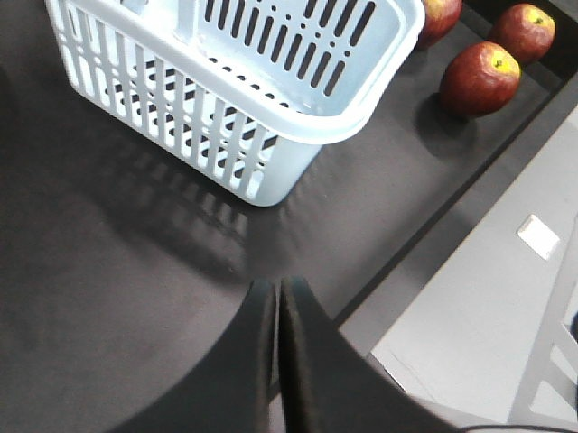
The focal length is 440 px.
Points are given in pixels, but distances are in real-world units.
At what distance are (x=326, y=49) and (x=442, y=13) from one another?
0.187 metres

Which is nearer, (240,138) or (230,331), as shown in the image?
(230,331)

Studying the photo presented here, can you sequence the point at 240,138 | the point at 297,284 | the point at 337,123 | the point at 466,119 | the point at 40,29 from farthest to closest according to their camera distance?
1. the point at 466,119
2. the point at 40,29
3. the point at 240,138
4. the point at 337,123
5. the point at 297,284

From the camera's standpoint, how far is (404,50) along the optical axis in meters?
0.339

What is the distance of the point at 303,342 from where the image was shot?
0.279ft

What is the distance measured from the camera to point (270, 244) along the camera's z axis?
0.376 m

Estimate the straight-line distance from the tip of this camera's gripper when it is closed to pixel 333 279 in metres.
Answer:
0.260

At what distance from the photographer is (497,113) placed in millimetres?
547

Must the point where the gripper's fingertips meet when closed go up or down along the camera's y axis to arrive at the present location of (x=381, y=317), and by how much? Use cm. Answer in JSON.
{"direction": "down", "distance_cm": 5.3}

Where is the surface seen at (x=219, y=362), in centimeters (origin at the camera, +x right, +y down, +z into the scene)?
(-1.0, 2.9, 7.8)

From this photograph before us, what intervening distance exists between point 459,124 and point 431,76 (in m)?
0.077

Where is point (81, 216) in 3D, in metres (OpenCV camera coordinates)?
(-0.150, 0.016, 0.350)

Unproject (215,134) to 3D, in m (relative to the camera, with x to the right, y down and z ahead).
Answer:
(-0.044, -0.044, 0.323)

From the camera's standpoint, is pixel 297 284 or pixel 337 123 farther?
pixel 337 123

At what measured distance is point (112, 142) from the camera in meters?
0.391

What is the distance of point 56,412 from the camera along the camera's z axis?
0.909 ft

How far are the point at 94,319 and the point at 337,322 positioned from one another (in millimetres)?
169

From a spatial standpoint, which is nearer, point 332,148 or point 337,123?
point 337,123

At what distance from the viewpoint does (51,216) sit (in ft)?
1.128

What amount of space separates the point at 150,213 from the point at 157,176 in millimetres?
37

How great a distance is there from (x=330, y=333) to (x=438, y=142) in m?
0.443

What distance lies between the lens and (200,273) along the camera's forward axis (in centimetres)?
34.7

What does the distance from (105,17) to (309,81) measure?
0.743 ft

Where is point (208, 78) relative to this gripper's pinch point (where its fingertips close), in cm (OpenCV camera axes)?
(-4.1, -10.0, 14.7)

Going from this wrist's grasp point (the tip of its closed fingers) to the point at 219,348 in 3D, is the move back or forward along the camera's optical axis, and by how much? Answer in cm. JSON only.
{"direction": "back", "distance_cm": 3.8}

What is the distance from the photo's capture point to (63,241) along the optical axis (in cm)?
33.6

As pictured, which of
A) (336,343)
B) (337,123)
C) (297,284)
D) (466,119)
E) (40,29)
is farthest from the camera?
(466,119)
